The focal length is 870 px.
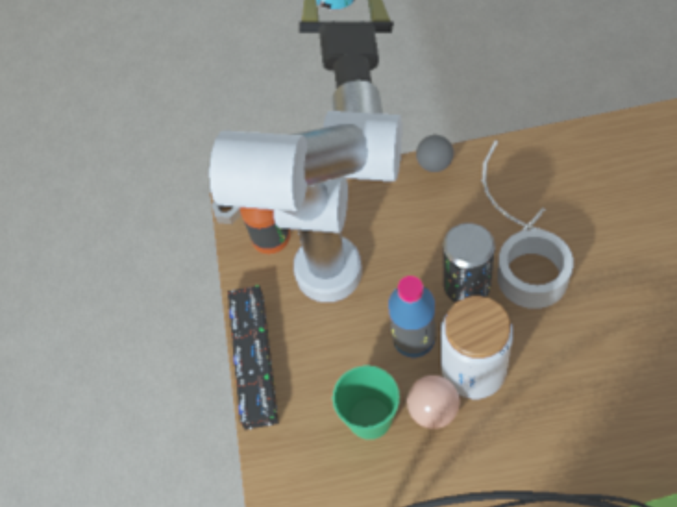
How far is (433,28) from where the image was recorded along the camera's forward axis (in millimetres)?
2687

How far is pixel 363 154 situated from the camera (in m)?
0.92

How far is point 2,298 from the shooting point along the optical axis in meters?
2.37

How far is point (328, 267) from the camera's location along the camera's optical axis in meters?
1.19

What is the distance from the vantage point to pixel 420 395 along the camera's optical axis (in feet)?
3.59

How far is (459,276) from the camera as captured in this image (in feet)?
3.75

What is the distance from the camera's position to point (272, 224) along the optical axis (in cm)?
122.7

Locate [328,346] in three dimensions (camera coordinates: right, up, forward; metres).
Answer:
(-0.014, -0.130, 1.208)

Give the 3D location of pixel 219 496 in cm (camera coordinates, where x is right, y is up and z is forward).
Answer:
(-28.1, -57.3, 204.6)

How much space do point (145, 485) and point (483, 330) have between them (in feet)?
4.27

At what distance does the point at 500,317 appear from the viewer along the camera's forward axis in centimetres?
104.5

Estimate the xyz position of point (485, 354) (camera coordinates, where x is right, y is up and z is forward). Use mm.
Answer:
(173, -119, 1026)

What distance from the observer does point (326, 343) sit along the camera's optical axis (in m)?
1.21
